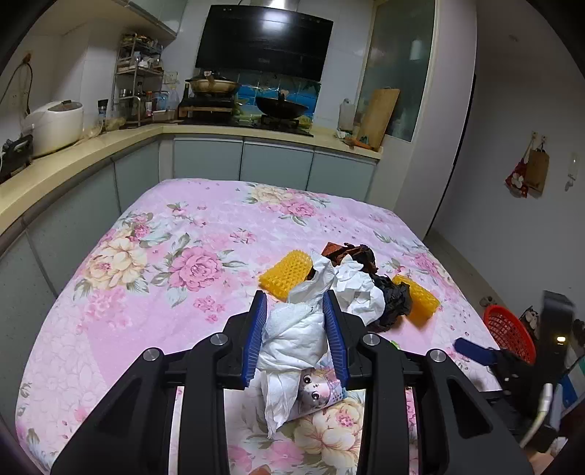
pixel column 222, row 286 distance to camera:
26 cm
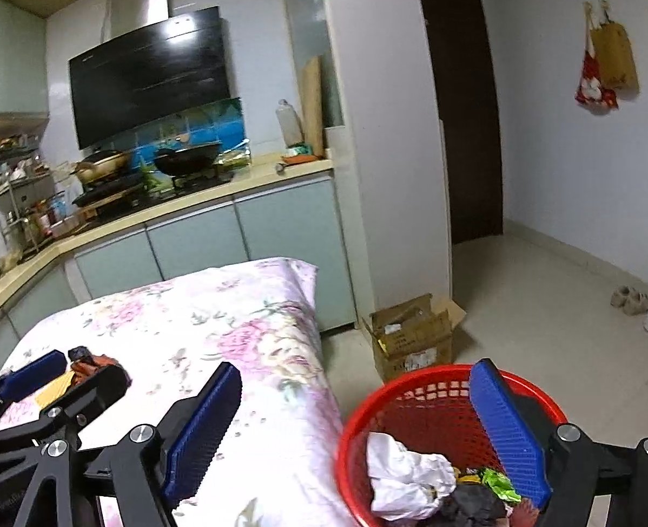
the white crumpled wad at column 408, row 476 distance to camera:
25 cm
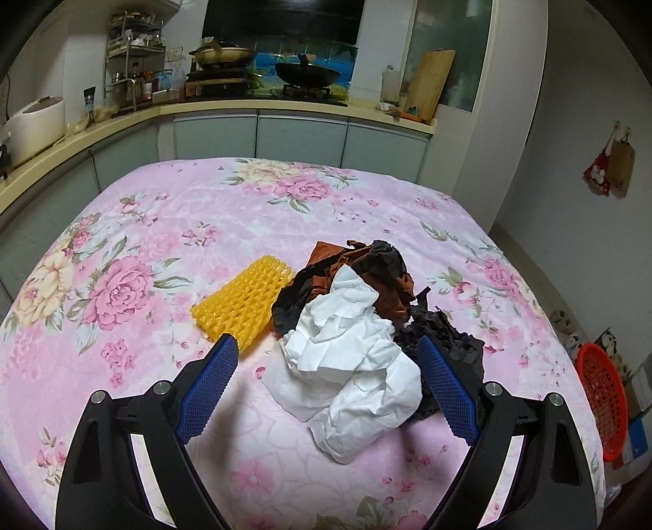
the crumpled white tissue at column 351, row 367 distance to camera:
10 cm
